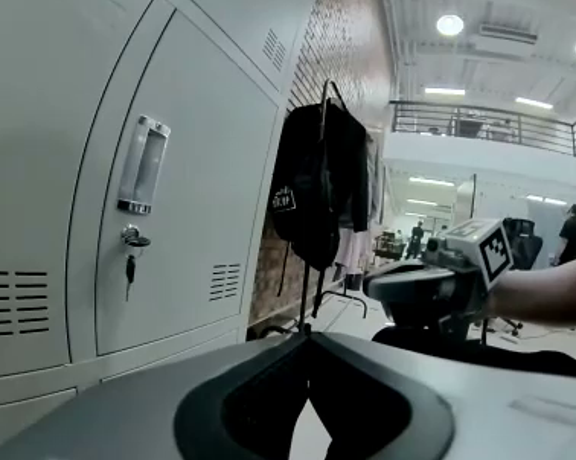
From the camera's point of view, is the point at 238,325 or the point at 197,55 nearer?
the point at 197,55

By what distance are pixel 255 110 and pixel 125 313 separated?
0.365 m

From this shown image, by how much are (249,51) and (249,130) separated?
140 mm

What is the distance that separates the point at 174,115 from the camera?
0.851 feet

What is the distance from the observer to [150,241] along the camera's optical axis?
0.244m

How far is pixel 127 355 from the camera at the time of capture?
9.46 inches

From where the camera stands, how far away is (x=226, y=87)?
1.042 feet

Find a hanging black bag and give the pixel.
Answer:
(317, 182)

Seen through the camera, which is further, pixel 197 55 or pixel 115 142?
pixel 197 55

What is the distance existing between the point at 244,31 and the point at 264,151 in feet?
0.710

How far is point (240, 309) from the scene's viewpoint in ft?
1.427

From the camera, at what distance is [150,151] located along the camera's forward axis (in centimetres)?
24.4

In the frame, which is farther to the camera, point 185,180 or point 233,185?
point 233,185

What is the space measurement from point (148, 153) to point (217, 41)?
0.197 metres

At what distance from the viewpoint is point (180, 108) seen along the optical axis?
0.868ft

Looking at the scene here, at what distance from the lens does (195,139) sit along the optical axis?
0.294m

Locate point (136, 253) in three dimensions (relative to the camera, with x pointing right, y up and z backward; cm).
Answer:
(-17.7, -2.7, -24.8)

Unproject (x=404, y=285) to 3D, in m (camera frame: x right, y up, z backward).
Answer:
(0.131, -0.064, -0.235)
